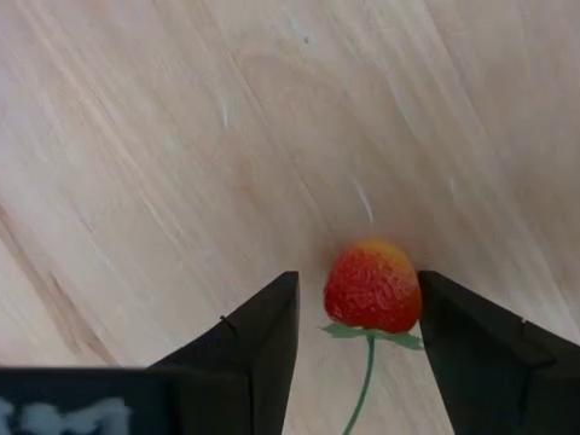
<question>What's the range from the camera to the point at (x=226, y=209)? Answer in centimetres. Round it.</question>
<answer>Approx. 12 cm</answer>
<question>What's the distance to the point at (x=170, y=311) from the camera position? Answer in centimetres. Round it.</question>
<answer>Approx. 14 cm</answer>
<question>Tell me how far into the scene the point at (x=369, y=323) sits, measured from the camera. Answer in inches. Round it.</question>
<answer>Approx. 4 in</answer>
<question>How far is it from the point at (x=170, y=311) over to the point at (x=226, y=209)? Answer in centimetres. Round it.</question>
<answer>Approx. 4 cm</answer>
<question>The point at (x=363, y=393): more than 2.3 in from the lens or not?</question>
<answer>Yep</answer>
